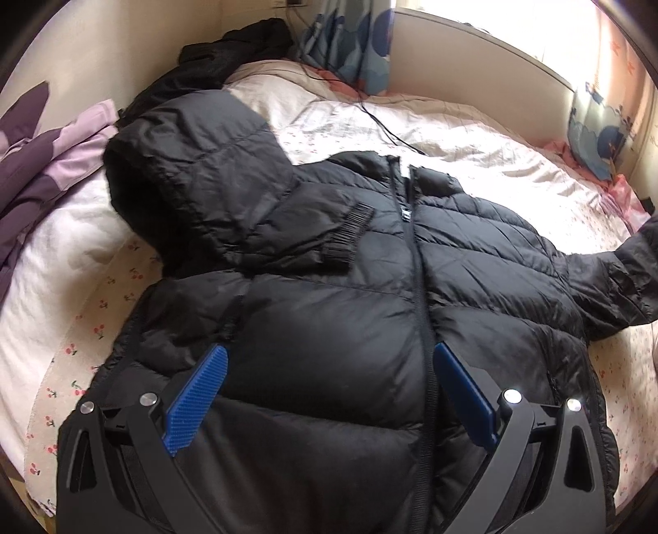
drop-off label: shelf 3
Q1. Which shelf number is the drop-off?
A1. The drop-off is shelf 3.

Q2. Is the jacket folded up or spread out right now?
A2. mostly spread out, one sleeve folded in

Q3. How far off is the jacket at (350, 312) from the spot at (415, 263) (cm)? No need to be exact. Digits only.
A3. 11

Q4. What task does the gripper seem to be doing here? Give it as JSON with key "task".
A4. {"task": "folding the jacket on the bed"}

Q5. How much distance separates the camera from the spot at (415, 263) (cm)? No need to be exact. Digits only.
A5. 25

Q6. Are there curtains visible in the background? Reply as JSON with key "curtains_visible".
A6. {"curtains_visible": true}

